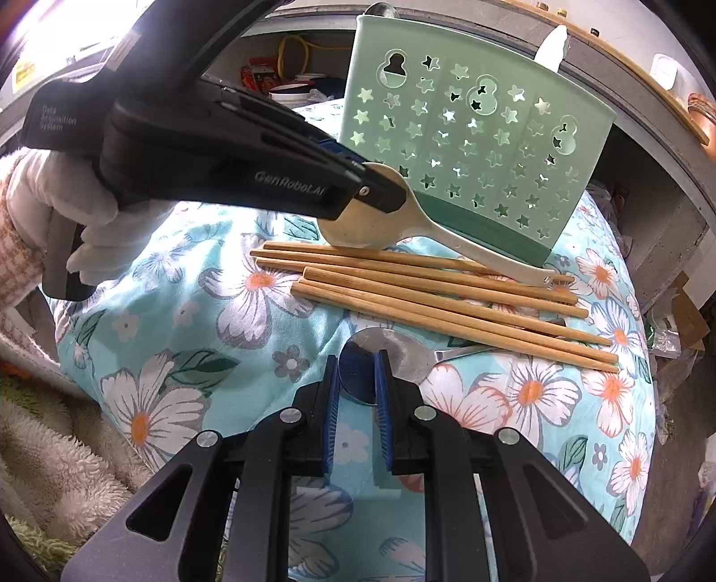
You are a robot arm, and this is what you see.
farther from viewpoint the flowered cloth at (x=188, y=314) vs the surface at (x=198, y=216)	The surface at (x=198, y=216).
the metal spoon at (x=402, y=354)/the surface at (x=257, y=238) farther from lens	The surface at (x=257, y=238).
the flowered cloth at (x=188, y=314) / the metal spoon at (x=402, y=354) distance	11.0 centimetres.
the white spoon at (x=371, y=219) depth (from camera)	14.6 centimetres.
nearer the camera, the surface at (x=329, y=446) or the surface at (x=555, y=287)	The surface at (x=329, y=446).
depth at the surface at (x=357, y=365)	11.8 centimetres.
